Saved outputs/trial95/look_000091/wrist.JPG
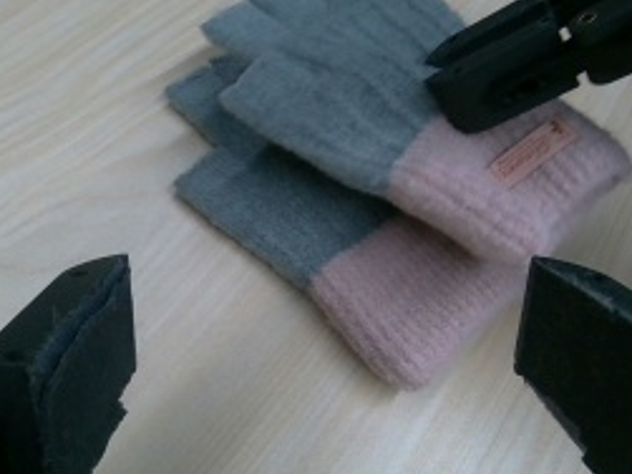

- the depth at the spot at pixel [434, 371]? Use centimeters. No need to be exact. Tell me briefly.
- Looks like 18 centimeters.
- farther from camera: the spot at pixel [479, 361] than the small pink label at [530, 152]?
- yes
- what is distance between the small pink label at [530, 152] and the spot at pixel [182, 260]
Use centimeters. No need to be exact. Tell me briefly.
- Roughly 12 centimeters.
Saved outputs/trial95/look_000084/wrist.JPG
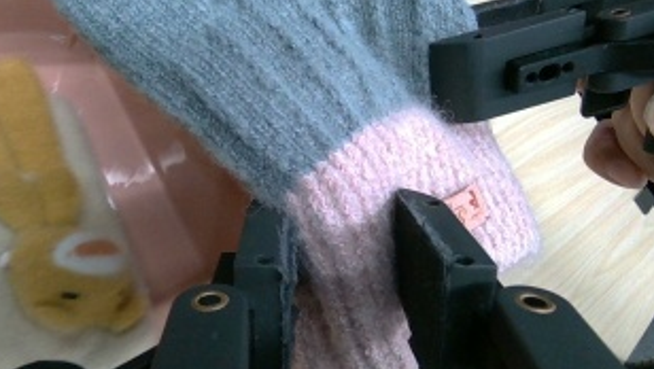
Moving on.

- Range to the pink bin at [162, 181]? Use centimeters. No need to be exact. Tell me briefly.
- Roughly 24 centimeters from the viewpoint.
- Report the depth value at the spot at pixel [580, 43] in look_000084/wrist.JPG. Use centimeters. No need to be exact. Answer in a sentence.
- The depth is 13 centimeters.
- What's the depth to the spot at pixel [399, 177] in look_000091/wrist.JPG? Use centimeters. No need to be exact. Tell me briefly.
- 18 centimeters.
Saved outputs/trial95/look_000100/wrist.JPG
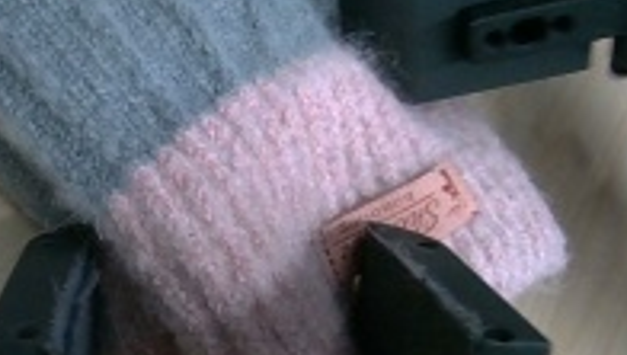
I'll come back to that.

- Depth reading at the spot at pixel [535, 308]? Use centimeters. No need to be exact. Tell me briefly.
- Around 19 centimeters.
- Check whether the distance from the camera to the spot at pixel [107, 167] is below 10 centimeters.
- yes
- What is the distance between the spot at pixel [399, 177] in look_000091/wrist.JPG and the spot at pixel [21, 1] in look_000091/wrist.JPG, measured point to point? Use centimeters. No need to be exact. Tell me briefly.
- Approximately 19 centimeters.
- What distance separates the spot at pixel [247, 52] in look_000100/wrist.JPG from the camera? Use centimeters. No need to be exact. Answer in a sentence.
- The camera is 10 centimeters from the spot at pixel [247, 52] in look_000100/wrist.JPG.
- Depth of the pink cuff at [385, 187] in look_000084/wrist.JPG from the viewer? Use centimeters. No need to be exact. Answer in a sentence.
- The depth is 12 centimeters.
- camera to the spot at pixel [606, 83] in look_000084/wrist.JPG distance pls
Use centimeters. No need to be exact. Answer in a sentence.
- The spot at pixel [606, 83] in look_000084/wrist.JPG sits about 13 centimeters away.
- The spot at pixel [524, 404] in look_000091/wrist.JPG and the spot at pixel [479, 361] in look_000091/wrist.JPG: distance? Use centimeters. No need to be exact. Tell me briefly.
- ~2 centimeters
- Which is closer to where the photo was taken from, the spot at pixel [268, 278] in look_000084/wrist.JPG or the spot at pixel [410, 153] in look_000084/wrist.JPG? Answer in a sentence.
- That would be the spot at pixel [268, 278] in look_000084/wrist.JPG.
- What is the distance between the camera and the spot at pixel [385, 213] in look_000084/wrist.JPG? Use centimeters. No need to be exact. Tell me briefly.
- Roughly 12 centimeters.
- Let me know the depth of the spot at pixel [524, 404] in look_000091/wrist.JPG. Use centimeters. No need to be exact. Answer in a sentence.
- The depth is 21 centimeters.
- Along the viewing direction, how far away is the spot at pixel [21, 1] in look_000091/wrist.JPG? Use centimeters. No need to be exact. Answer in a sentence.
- I'd say 24 centimeters.
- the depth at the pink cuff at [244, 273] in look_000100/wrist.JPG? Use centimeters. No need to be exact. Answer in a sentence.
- That's 9 centimeters.
